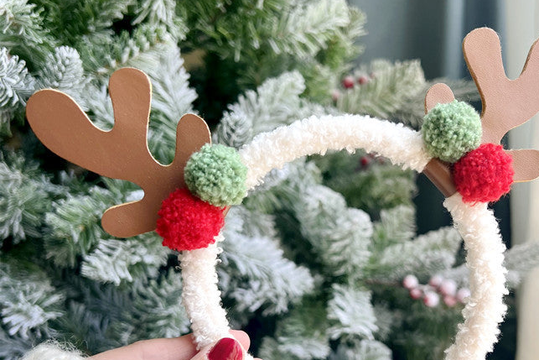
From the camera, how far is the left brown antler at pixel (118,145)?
Roughly 16.4 inches from the viewpoint.
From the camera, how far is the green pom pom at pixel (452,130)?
Roughly 16.1 inches from the viewpoint.
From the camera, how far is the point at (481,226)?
Roughly 17.0 inches from the viewpoint.
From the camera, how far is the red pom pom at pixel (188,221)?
Roughly 16.2 inches from the viewpoint.
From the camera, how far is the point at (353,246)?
Roughly 19.8 inches from the viewpoint.
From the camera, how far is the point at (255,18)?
Roughly 19.1 inches from the viewpoint.
